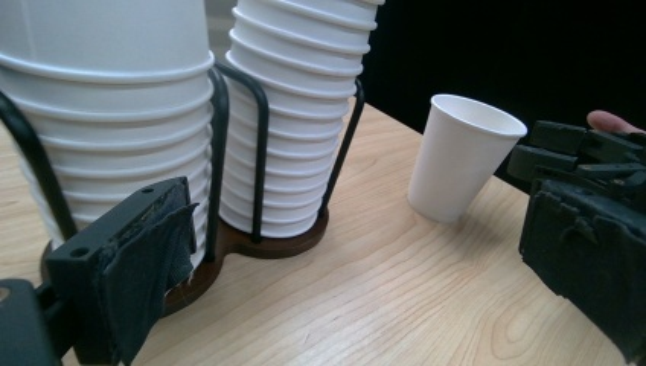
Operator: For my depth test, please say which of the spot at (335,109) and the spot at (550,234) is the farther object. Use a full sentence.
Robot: Ranking the spot at (335,109) and the spot at (550,234) by depth, the farther comes out as the spot at (335,109).
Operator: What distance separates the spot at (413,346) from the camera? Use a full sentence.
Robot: The spot at (413,346) appears at a camera distance of 213 mm.
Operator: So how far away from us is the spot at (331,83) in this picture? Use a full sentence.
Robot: By my estimate, the spot at (331,83) is 195 mm from the camera.
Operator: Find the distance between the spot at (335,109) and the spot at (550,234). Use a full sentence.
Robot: Measured in 3D, the distance from the spot at (335,109) to the spot at (550,234) is 151 mm.
